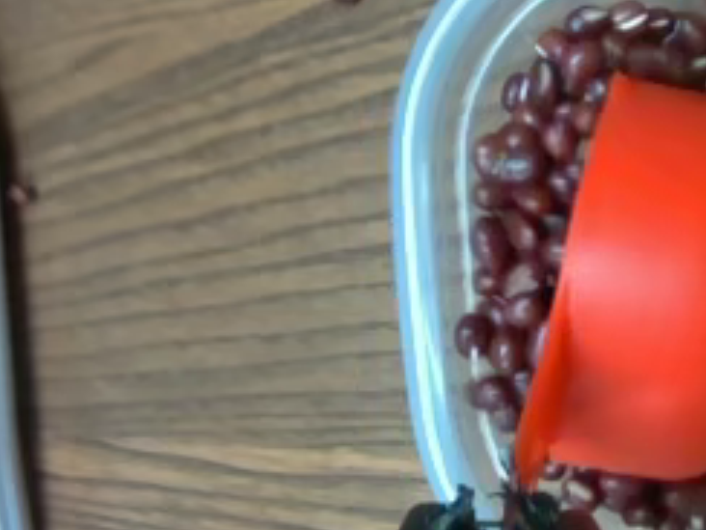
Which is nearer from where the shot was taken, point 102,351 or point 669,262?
point 669,262

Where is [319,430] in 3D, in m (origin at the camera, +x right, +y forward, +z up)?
(-0.008, 0.257, -0.043)

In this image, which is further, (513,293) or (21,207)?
(21,207)

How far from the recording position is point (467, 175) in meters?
0.154

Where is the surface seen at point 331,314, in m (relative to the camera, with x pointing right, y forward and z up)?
(-0.005, 0.253, -0.013)

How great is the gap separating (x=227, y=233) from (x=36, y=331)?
8.4 cm

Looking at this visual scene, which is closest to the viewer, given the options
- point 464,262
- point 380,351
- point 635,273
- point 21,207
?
point 635,273

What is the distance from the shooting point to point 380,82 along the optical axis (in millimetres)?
241

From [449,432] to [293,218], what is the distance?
0.120 meters

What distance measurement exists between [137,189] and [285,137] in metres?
0.056

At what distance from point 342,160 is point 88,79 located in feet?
0.320

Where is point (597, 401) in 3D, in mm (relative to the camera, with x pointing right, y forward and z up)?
(34, 126, -19)

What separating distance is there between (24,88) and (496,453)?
22.6cm

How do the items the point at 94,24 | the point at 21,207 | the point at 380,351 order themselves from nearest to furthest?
the point at 380,351 → the point at 94,24 → the point at 21,207

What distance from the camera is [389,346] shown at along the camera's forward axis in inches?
9.59

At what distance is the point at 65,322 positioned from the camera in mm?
312

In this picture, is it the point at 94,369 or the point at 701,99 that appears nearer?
the point at 701,99

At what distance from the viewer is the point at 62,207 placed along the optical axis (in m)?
0.311

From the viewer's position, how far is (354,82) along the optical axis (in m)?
0.245

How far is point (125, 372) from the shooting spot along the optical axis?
0.298 m

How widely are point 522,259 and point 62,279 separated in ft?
0.644

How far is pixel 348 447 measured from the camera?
253 mm

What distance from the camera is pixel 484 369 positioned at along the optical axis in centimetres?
15.3
